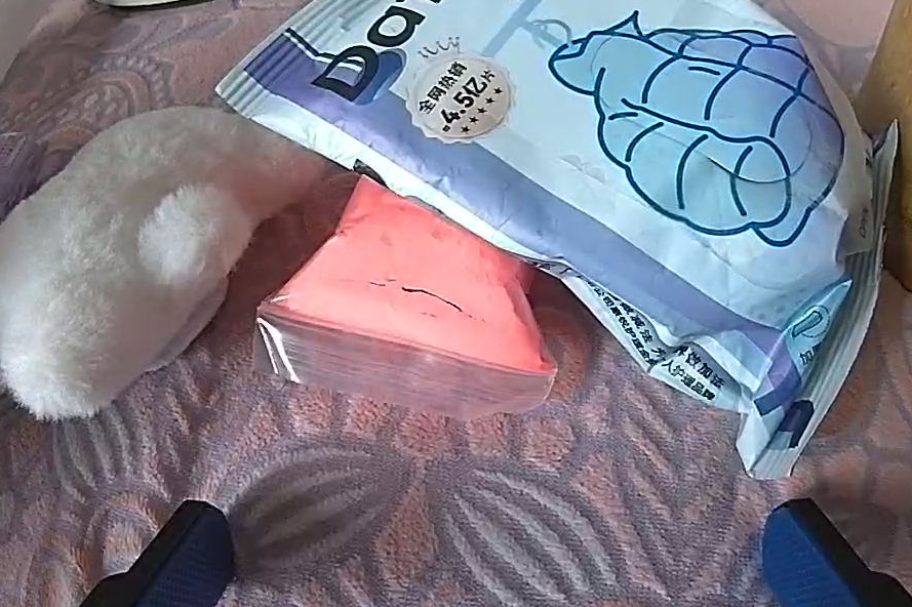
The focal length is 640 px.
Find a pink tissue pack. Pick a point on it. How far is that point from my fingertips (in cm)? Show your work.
Where the fingertips would meet: pixel (499, 498), depth ~ 12.9 cm
Pink tissue pack: pixel (411, 308), depth ~ 11.4 cm
Forward = object depth - fingertip depth = 11.4 - 12.9 = -1.5 cm
Right of the fingertips ~ -1.6 cm
Down from the fingertips ~ -3.9 cm
Distance = sqrt(forward**2 + right**2 + down**2) = sqrt((-1.5)**2 + (-1.6)**2 + (-3.9)**2) = 4.5 cm
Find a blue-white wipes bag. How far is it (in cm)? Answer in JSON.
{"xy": [586, 100], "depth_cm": 10.1}
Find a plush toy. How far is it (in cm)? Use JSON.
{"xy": [105, 266], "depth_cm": 9.7}
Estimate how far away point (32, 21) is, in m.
0.19
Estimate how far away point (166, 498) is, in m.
0.11
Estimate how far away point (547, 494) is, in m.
0.12
